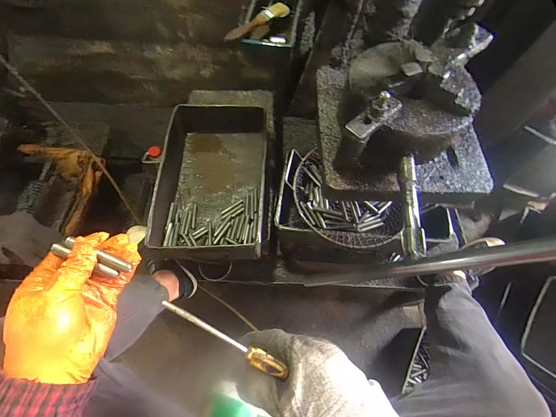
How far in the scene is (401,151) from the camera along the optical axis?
40.7 centimetres

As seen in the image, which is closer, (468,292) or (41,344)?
(41,344)

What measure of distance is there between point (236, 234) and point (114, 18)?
126.2 cm

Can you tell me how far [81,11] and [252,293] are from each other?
1.507 m

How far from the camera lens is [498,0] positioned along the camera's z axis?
114.1cm

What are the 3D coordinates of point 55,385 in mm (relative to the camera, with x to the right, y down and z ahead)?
(-184, 146, 226)

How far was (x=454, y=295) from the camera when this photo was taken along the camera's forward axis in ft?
2.242

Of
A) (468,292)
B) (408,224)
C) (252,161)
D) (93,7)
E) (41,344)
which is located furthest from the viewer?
(93,7)

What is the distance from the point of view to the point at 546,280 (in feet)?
3.088

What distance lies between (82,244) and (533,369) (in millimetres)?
1412

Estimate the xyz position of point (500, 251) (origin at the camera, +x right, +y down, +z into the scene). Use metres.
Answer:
(0.685, 0.133, 0.845)

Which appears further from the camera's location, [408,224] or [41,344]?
[408,224]

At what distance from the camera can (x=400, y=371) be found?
1179mm

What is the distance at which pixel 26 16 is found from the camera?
1.387m

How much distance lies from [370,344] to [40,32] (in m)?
2.302

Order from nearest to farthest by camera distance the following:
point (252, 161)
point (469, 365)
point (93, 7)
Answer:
point (469, 365) < point (252, 161) < point (93, 7)

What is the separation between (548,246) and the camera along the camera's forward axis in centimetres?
49.6

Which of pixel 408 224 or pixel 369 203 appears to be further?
pixel 369 203

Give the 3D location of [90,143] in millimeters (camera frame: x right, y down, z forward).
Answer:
(-783, -269, 1143)

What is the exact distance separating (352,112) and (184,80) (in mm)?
1410

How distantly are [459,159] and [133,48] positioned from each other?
1.578 meters

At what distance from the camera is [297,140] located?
1118 mm

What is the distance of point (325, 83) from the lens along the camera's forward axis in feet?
1.705
